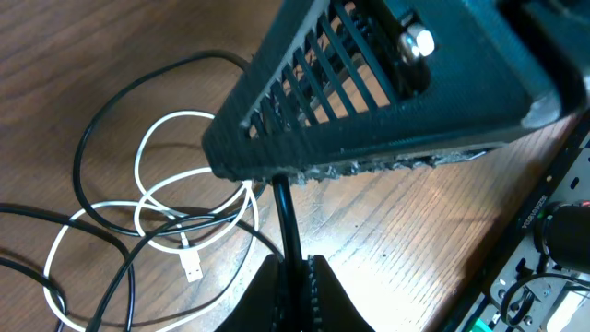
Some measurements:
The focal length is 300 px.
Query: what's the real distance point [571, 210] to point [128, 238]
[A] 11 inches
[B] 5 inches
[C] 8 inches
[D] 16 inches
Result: D
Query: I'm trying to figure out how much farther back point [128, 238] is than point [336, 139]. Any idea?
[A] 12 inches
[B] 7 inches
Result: B
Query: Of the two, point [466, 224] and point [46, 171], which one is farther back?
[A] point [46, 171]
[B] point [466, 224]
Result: B
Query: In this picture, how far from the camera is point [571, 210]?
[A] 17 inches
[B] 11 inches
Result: B
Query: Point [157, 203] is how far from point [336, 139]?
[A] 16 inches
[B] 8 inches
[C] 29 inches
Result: B
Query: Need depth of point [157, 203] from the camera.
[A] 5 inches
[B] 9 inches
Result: B
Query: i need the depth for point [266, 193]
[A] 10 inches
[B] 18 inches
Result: A
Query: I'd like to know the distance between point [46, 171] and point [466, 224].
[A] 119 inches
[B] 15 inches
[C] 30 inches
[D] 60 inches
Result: B
